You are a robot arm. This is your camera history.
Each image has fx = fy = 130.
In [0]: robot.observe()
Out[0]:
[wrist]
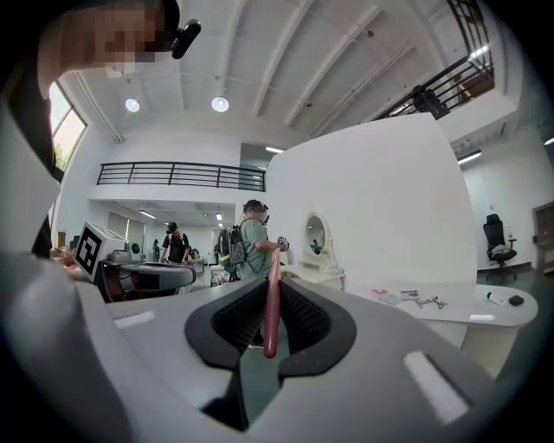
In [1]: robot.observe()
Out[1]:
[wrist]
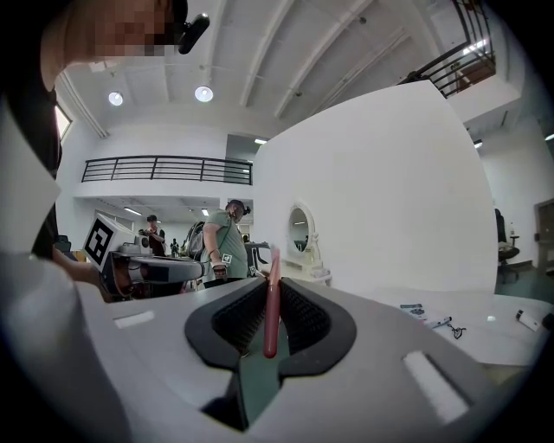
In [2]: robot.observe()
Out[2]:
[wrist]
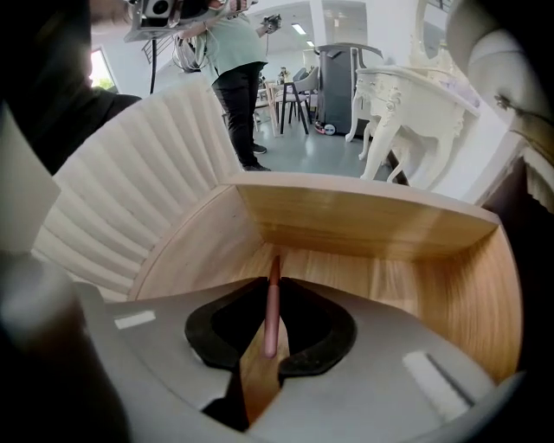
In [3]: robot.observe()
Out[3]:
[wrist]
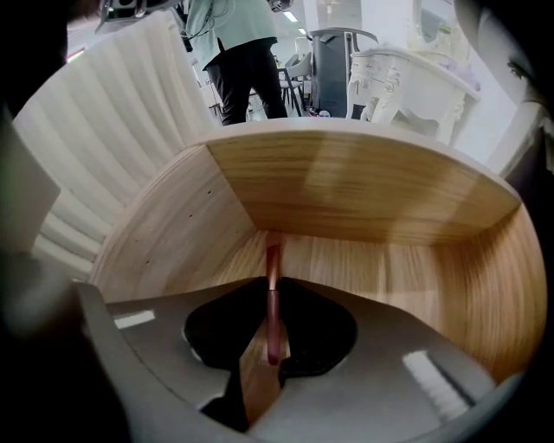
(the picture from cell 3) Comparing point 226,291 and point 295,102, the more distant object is point 295,102.
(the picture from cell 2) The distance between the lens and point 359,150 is 1.15m.
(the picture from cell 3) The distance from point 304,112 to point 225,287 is 2.19m.
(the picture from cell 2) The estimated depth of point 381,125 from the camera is 0.40m.
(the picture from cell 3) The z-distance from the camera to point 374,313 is 0.05m.
